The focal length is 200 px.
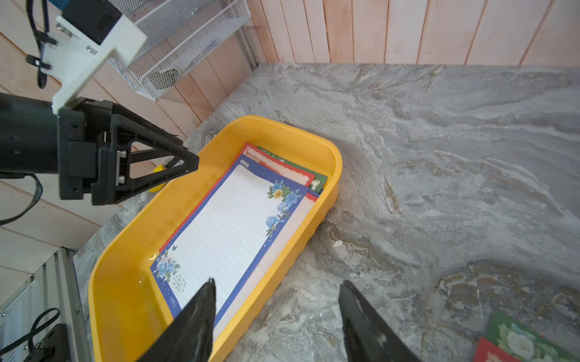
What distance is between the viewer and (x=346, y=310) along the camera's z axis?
0.273 feet

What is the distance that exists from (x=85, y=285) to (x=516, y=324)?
24.11 inches

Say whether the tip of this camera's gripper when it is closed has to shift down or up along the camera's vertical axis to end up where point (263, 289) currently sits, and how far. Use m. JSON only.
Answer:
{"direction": "down", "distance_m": 0.054}

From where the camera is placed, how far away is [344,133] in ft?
1.210

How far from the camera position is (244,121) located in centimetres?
38.5

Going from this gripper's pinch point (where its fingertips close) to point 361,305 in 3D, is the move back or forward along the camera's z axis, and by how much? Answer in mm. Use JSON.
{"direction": "back", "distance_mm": 20}

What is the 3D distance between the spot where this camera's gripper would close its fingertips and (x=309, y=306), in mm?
170

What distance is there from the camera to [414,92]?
361mm

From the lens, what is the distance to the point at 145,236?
342 millimetres

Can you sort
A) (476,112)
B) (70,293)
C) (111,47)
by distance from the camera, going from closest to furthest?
(111,47)
(476,112)
(70,293)

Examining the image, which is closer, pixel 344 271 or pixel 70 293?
pixel 344 271

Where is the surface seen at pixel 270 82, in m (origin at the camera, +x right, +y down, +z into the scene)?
(-0.024, -0.256, 0.583)

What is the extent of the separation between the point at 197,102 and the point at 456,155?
0.621 metres

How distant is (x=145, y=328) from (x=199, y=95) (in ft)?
1.779

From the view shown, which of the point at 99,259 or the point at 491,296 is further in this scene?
the point at 99,259

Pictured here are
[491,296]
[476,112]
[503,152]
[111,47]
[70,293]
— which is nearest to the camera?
[111,47]

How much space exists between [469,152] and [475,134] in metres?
0.033

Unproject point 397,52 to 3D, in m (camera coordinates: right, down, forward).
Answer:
(0.254, -0.250, 0.432)

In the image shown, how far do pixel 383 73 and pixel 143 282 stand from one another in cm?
57.8

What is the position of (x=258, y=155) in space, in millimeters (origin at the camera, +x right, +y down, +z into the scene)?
(-41, -42, 403)

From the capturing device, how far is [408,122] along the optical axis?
0.330 m

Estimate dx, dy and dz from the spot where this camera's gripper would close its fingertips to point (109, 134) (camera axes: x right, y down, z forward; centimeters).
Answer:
(-13.4, -8.3, 6.4)

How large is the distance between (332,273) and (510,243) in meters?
0.179

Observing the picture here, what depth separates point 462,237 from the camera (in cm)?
22.0

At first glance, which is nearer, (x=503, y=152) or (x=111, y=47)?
(x=111, y=47)

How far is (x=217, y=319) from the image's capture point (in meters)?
0.261

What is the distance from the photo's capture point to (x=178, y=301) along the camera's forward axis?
29.1cm
